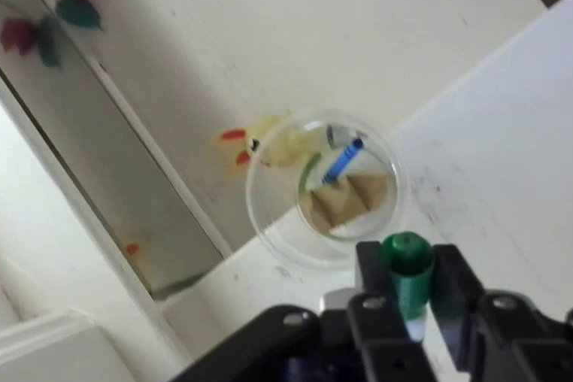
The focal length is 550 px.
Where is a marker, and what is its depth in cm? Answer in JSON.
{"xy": [356, 146], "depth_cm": 38.4}
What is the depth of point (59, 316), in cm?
37.8
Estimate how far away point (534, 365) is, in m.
0.097
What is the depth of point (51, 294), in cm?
39.1
